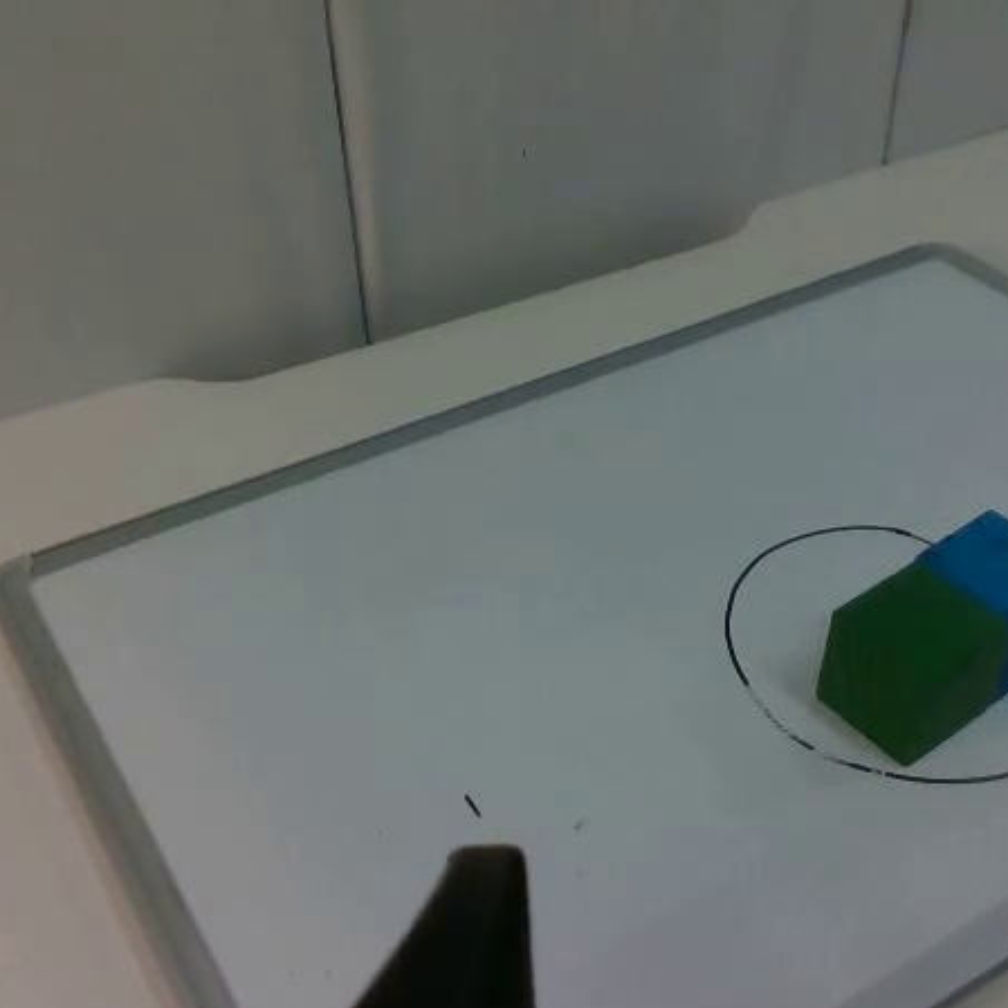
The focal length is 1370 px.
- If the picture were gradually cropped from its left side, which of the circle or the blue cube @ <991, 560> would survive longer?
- The blue cube
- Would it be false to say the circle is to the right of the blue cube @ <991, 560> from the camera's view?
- Yes
